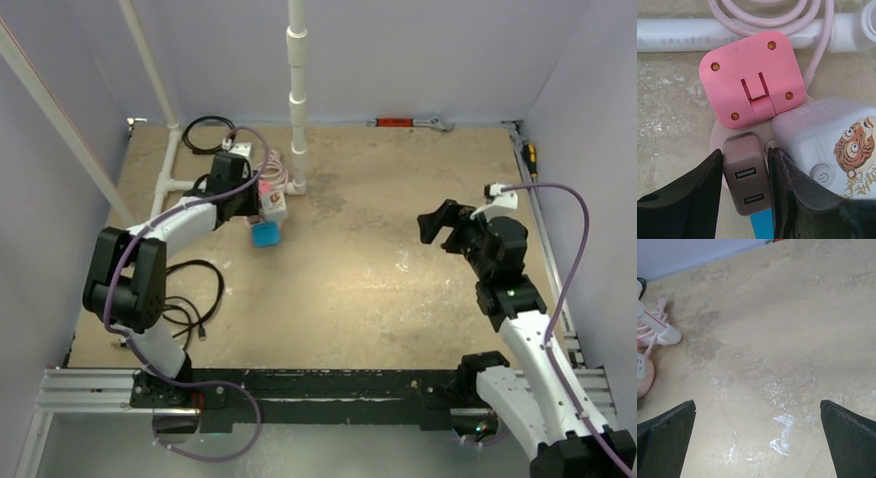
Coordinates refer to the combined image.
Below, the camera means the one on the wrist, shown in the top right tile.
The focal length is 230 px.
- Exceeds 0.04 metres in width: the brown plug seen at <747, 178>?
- nope
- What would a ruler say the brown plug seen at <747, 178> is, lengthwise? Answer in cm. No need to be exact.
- 5 centimetres
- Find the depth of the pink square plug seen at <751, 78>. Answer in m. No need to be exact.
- 0.15 metres
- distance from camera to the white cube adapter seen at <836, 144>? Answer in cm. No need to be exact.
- 12 centimetres
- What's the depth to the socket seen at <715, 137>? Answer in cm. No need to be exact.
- 18 centimetres
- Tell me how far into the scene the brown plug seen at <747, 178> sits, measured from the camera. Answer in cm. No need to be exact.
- 13 centimetres
